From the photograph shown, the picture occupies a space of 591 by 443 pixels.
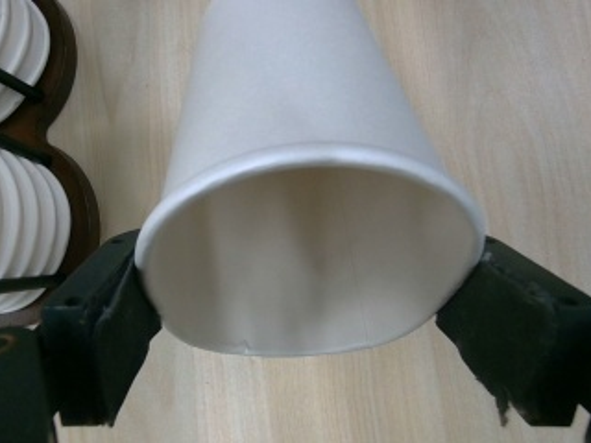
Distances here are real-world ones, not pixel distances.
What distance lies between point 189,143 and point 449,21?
18.5 centimetres

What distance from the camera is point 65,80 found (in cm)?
21.3

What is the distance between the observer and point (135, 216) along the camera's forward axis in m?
0.209

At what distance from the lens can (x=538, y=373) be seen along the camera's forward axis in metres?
0.067

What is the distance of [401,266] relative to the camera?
0.093 meters

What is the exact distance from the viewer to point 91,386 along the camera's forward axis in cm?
6.3

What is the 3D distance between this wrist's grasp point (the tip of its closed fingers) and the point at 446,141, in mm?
121

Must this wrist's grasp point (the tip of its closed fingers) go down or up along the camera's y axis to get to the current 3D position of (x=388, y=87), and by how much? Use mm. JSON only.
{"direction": "up", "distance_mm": 33}

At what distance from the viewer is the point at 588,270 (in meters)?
0.189

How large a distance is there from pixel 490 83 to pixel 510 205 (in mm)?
60

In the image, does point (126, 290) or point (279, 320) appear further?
point (279, 320)

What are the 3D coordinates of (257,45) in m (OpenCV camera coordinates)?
(-0.008, -0.035, 0.078)

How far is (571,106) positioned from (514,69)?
0.101 feet

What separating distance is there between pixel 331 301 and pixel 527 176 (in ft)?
0.465

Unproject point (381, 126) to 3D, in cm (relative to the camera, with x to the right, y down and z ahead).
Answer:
(1.3, -1.5, 6.4)

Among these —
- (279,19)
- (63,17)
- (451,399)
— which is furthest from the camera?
(63,17)

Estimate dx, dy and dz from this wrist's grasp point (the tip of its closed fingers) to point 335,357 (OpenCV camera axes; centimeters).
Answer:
(1.8, 5.7, 7.9)

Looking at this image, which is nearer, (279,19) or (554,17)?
(279,19)

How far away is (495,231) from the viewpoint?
0.635 feet

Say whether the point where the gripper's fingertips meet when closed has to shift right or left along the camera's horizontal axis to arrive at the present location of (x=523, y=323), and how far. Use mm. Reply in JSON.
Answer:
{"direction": "right", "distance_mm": 37}

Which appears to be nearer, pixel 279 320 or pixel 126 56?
pixel 279 320

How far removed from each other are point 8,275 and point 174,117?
110 millimetres

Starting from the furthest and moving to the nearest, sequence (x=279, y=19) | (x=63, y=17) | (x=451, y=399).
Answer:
1. (x=63, y=17)
2. (x=451, y=399)
3. (x=279, y=19)

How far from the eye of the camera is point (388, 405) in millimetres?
189

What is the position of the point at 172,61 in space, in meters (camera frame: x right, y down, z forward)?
(-0.068, -0.088, 0.215)

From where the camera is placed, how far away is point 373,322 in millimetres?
96

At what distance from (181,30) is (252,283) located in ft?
0.570
